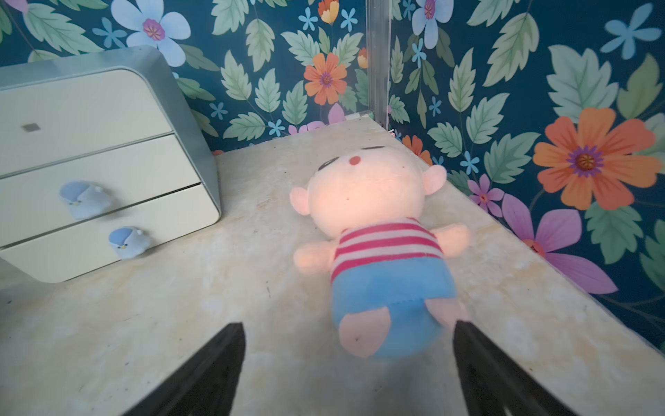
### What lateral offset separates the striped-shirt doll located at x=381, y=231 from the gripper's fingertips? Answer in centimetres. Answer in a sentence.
Seen from the wrist camera, the striped-shirt doll located at x=381, y=231 is offset from the fingertips by 2.9 centimetres to the right.

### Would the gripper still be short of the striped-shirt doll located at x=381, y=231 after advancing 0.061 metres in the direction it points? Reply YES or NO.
YES

